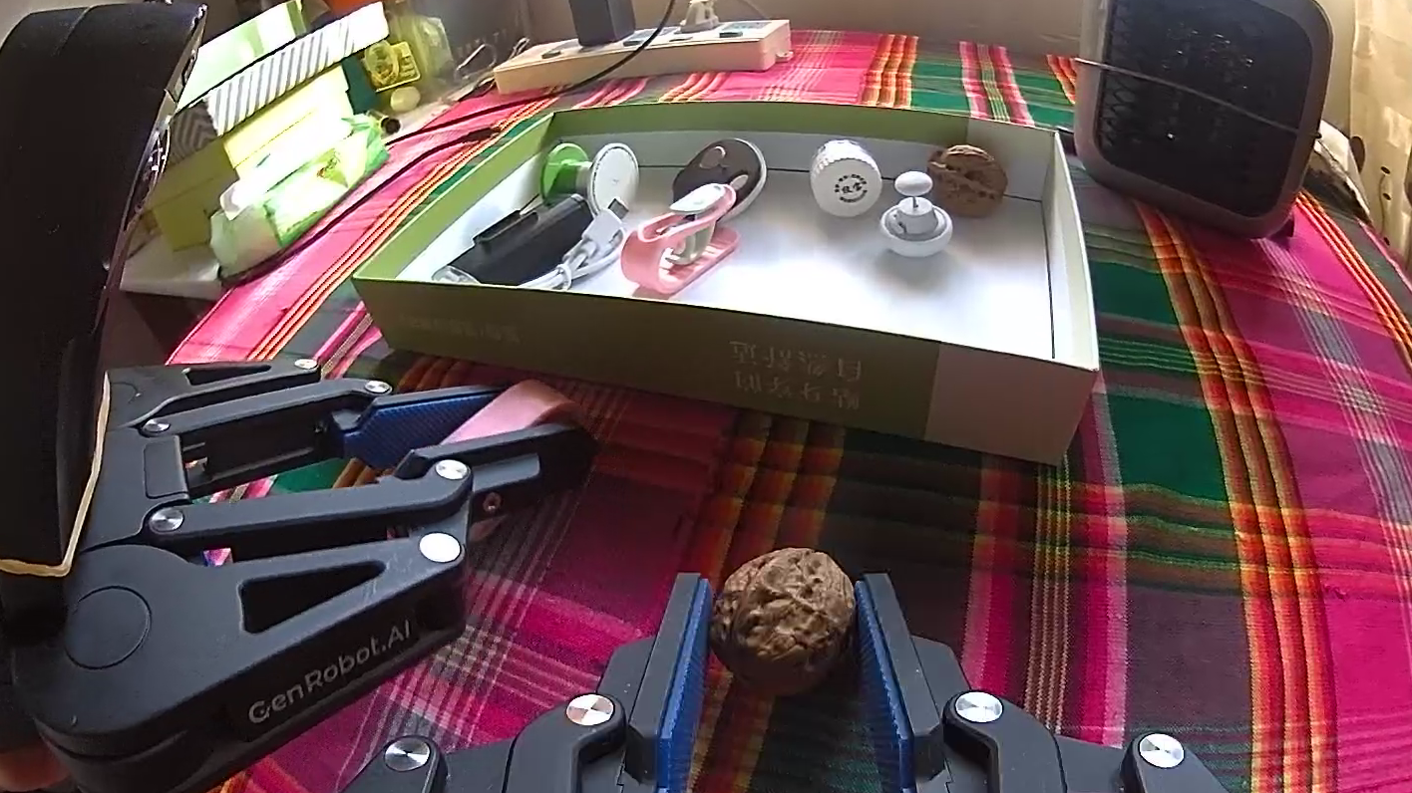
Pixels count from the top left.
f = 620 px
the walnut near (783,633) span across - 29 millimetres
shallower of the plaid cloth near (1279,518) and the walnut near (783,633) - The walnut
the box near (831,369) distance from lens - 145 millimetres
